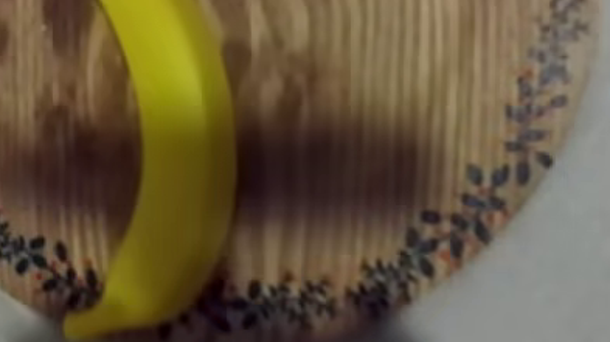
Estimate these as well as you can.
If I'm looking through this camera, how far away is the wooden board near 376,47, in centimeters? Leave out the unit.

22.2

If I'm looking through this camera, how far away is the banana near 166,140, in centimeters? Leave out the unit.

20.6

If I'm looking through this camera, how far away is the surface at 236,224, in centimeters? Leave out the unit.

23.3

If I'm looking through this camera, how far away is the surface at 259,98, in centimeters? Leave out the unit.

22.5

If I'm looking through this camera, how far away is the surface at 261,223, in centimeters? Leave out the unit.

23.3

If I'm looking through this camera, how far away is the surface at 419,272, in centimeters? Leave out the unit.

23.4

